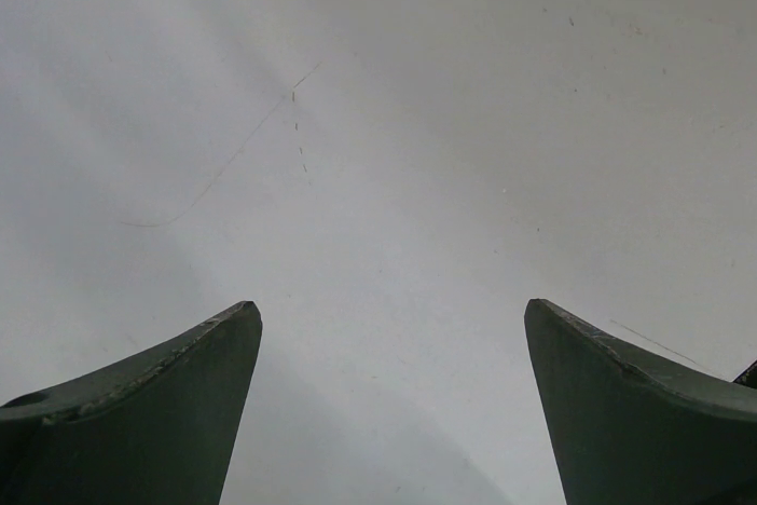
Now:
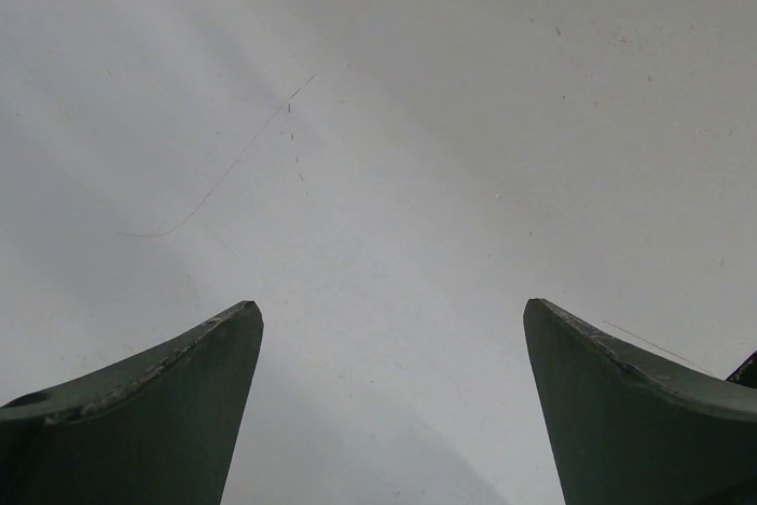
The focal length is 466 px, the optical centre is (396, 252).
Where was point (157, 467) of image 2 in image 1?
on the gripper
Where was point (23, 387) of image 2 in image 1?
[23, 381]
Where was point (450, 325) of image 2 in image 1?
[453, 321]
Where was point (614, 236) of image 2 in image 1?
[622, 234]
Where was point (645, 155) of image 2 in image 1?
[657, 152]
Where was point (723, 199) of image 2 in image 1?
[735, 198]
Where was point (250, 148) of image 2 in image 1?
[253, 138]
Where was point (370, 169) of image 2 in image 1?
[375, 162]
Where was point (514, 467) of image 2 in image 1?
[516, 465]
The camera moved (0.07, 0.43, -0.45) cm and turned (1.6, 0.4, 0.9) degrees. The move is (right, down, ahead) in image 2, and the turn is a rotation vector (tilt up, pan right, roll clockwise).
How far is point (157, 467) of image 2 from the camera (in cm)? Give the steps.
Same point in image 1: it moves with the camera, so can't triangulate
Depth: about 8.7 cm
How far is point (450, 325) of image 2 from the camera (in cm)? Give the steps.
Same point in image 1: (453, 321)
Lens distortion: small
With the camera's turn undone = (453, 321) rotated by (-1.6, -0.4, -0.9) degrees = (451, 333)
Parallax in y = 333 - 325 = 8 px, too small to triangulate
Depth: about 28.4 cm
